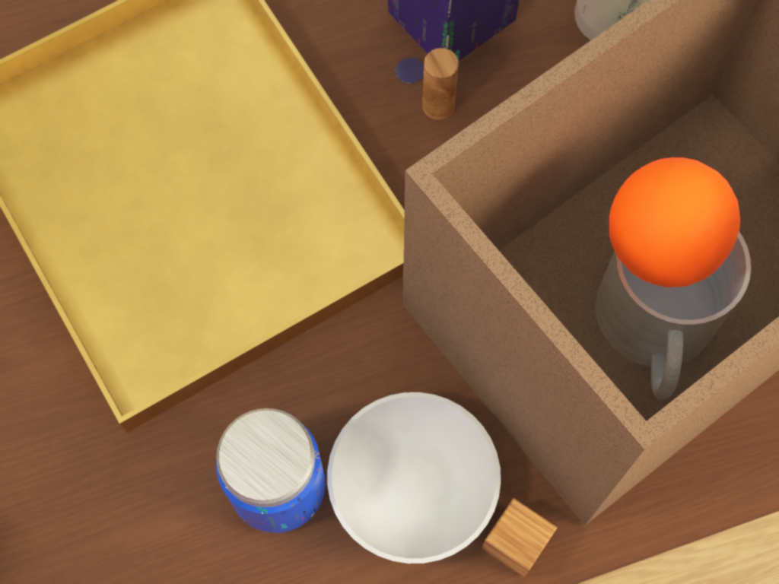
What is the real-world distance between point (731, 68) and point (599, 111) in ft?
0.539

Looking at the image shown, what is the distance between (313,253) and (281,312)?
0.051 metres

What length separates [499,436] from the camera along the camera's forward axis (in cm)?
88.7

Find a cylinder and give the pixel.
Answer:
[440,83]

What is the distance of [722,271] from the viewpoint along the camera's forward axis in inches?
34.67

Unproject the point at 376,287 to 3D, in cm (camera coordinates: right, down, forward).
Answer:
(-0.9, -0.4, 91.8)

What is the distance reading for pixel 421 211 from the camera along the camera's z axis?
738mm

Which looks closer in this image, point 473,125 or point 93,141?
point 473,125

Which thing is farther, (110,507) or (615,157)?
(615,157)

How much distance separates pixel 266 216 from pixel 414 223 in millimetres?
208

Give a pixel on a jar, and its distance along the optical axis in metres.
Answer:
(271, 470), 0.784 metres

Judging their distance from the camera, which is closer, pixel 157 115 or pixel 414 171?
pixel 414 171

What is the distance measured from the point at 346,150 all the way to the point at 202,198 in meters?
0.113

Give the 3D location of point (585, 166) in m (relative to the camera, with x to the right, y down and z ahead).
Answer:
(0.138, -0.089, 0.904)

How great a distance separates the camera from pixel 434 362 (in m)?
0.906

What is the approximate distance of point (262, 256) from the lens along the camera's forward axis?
0.931 meters

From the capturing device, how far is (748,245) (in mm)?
933

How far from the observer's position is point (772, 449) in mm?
884

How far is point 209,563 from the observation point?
0.858 meters
